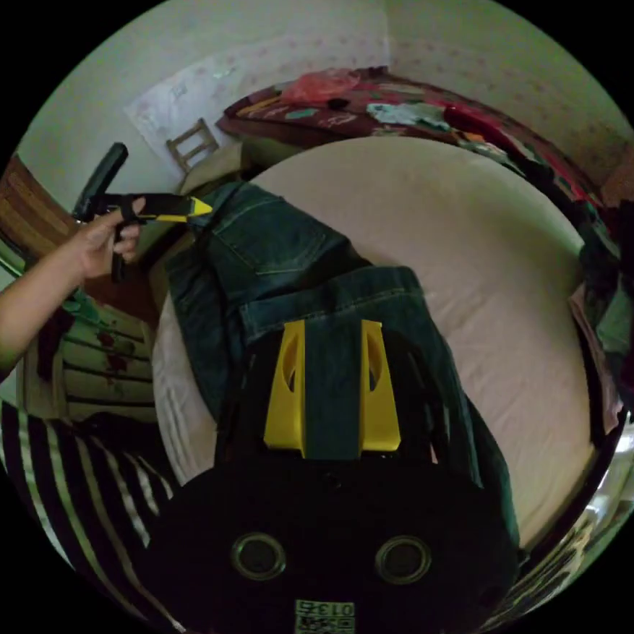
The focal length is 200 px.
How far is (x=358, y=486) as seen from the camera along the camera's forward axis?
0.041 meters

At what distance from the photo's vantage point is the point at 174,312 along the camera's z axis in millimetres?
378

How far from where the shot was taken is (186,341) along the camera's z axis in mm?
339

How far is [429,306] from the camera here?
26.9 cm

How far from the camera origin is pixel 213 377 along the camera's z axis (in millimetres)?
300

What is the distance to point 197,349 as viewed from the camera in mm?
325

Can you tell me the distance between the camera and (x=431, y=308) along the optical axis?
0.268m

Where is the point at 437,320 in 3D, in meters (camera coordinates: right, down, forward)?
(0.171, 0.004, 0.258)

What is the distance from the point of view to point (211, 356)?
1.028 feet

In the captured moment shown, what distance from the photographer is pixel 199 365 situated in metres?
0.314
